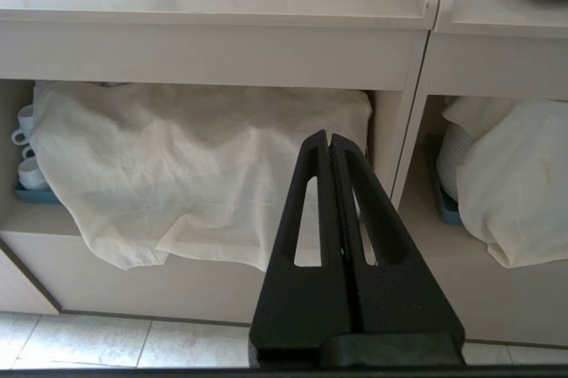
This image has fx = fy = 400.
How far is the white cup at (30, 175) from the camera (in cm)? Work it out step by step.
Actual size: about 6.9 cm
Opposite edges: (23, 161), (37, 189)
Size in the image = sqrt((37 - 23)^2 + (189 - 161)^2) = 31 px
Depth = focal length * actual size / size in the image = 400 * 6.9 / 31 = 89.0 cm
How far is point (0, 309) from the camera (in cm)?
107.5
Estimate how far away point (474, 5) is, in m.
0.478
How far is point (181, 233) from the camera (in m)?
0.813
